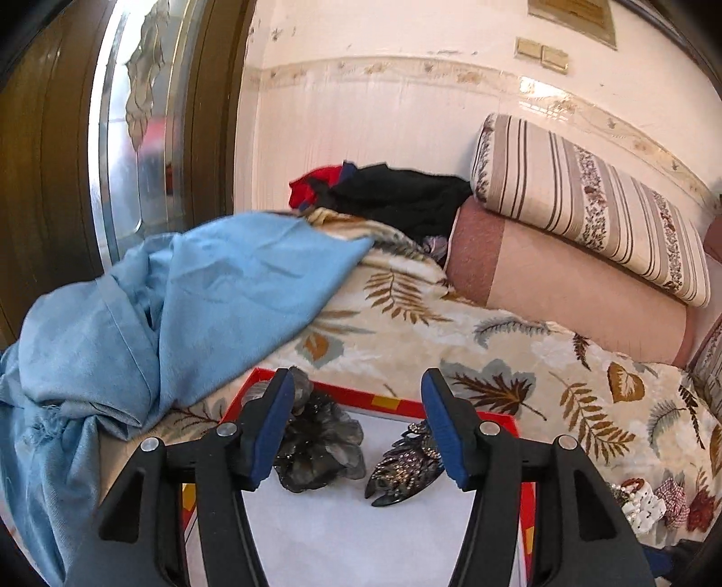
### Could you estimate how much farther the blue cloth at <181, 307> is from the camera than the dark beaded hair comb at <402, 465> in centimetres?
11 cm.

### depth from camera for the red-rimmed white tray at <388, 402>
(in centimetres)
25 cm.

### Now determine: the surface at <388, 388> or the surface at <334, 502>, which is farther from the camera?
The surface at <388, 388>.

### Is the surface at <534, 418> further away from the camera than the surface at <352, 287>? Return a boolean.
False

